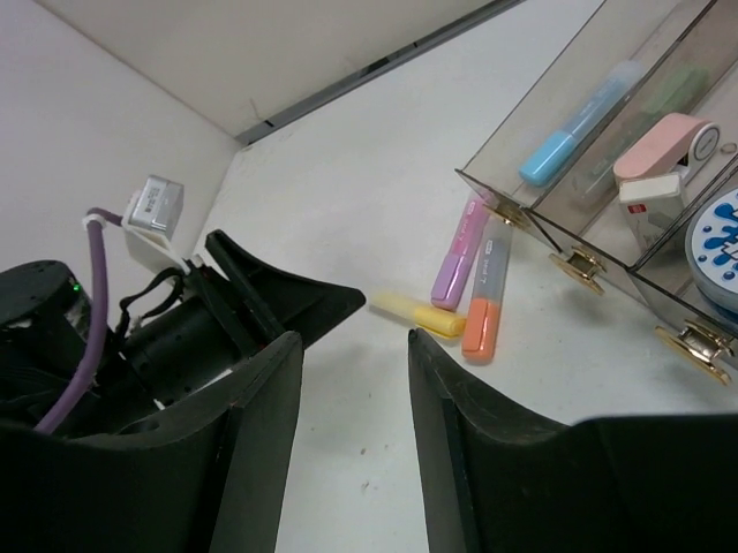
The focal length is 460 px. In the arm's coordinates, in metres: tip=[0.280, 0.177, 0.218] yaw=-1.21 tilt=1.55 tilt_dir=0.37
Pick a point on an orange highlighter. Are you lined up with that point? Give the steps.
Orange highlighter: at (482, 322)
Spot straight below the gripper: (582, 466)
Gap right in the image: about -0.035 m
Gap up in the image: about 0.104 m
Image right, in the arm's axes = (cos(yaw), sin(yaw)) = (cos(-1.21), sin(-1.21)) = (0.353, -0.936)
Image up, in the arm's axes = (-sin(yaw), cos(yaw)) = (0.936, 0.353)
Move = gap right * image right + gap up * image up = -0.035 * (0.353, -0.936) + 0.104 * (0.936, 0.353) = (0.085, 0.069) m
Goal = tip + move = (0.280, 0.177) + (0.085, 0.069) = (0.365, 0.246) m
Distance to move = sqrt(0.085^2 + 0.069^2) = 0.109 m
Lined up (within 0.02 m)? 0.109 >= 0.02, so no
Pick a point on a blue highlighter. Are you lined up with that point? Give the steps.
Blue highlighter: at (547, 160)
Spot straight below the gripper: (582, 466)
Gap right in the image: about 0.048 m (measured parallel to the ground, though from here the point appears left of the landing spot)
Gap up in the image: about 0.210 m
Image right, in the arm's axes = (cos(yaw), sin(yaw)) = (cos(-1.21), sin(-1.21)) = (0.353, -0.936)
Image up, in the arm's axes = (-sin(yaw), cos(yaw)) = (0.936, 0.353)
Move = gap right * image right + gap up * image up = 0.048 * (0.353, -0.936) + 0.210 * (0.936, 0.353) = (0.214, 0.029) m
Goal = tip + move = (0.280, 0.177) + (0.214, 0.029) = (0.494, 0.206) m
Distance to move = sqrt(0.214^2 + 0.029^2) = 0.216 m
Lined up (within 0.02 m)? 0.216 >= 0.02, so no
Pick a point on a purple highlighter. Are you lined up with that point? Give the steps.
Purple highlighter: at (454, 271)
Spot straight below the gripper: (582, 466)
Gap right in the image: about -0.049 m
Gap up in the image: about 0.157 m
Image right, in the arm's axes = (cos(yaw), sin(yaw)) = (cos(-1.21), sin(-1.21)) = (0.353, -0.936)
Image up, in the arm's axes = (-sin(yaw), cos(yaw)) = (0.936, 0.353)
Move = gap right * image right + gap up * image up = -0.049 * (0.353, -0.936) + 0.157 * (0.936, 0.353) = (0.130, 0.101) m
Goal = tip + move = (0.280, 0.177) + (0.130, 0.101) = (0.410, 0.278) m
Distance to move = sqrt(0.130^2 + 0.101^2) = 0.165 m
Lined up (within 0.02 m)? 0.165 >= 0.02, so no
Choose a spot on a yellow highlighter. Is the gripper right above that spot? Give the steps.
Yellow highlighter: at (444, 323)
Spot straight below the gripper: (582, 466)
Gap right in the image: about -0.064 m
Gap up in the image: about 0.114 m
Image right, in the arm's axes = (cos(yaw), sin(yaw)) = (cos(-1.21), sin(-1.21)) = (0.353, -0.936)
Image up, in the arm's axes = (-sin(yaw), cos(yaw)) = (0.936, 0.353)
Move = gap right * image right + gap up * image up = -0.064 * (0.353, -0.936) + 0.114 * (0.936, 0.353) = (0.084, 0.100) m
Goal = tip + move = (0.280, 0.177) + (0.084, 0.100) = (0.364, 0.277) m
Distance to move = sqrt(0.084^2 + 0.100^2) = 0.131 m
Lined up (within 0.02 m)? 0.131 >= 0.02, so no
